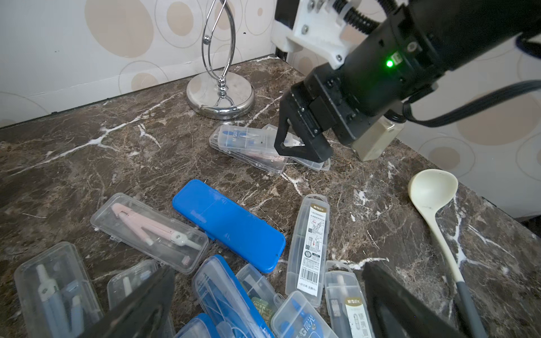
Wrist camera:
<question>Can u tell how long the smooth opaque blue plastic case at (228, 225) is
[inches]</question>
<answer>around 6.2 inches</answer>
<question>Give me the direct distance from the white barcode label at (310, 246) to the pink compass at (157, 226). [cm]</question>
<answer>around 19.3 centimetres</answer>
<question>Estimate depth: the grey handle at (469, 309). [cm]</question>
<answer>around 23.4 centimetres</answer>
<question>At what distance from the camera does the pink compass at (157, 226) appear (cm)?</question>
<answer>around 23.3 centimetres</answer>
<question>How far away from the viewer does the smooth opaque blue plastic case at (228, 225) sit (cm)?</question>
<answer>around 24.3 centimetres</answer>
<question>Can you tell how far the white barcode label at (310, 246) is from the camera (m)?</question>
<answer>around 0.243 metres</answer>
